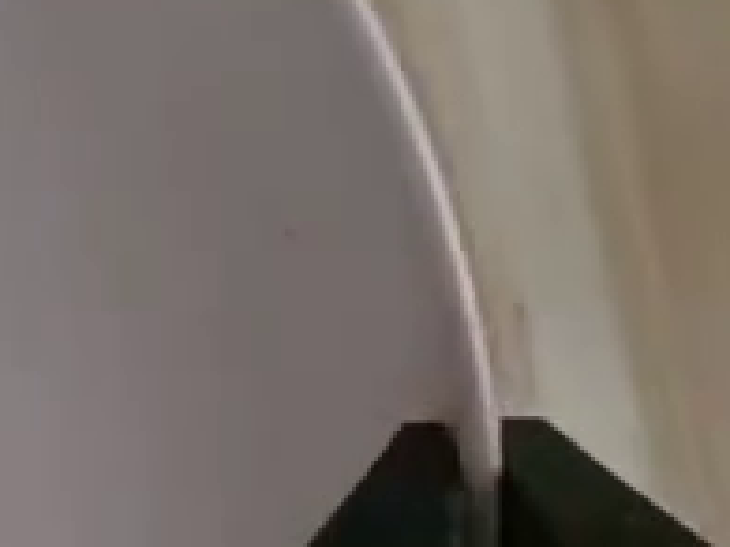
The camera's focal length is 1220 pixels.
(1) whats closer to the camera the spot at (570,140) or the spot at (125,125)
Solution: The nearer one is the spot at (125,125).
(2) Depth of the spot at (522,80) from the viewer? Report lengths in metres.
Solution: The depth is 0.156 m.
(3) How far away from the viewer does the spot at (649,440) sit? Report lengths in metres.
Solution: 0.166 m.
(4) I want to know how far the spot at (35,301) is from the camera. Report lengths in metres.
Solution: About 0.148 m.
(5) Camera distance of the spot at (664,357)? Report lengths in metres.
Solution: The depth is 0.163 m.
